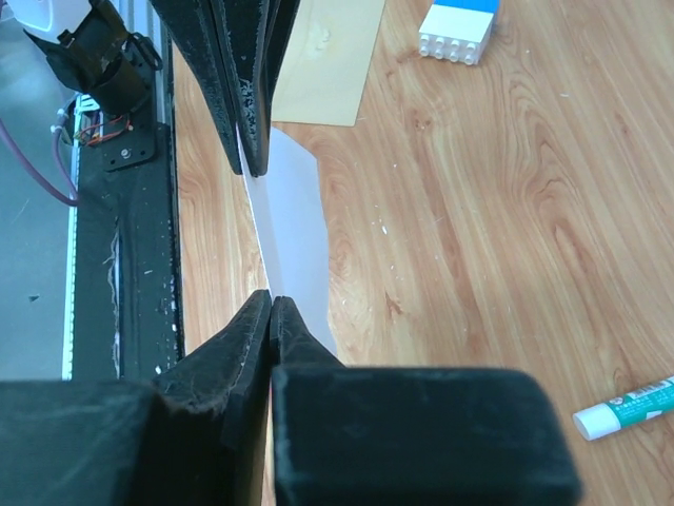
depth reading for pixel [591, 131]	44.2 centimetres
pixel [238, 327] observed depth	10.9 centimetres
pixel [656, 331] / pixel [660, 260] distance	5.9 centimetres
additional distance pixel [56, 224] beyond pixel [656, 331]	12.8 centimetres
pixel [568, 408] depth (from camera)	36.4 centimetres
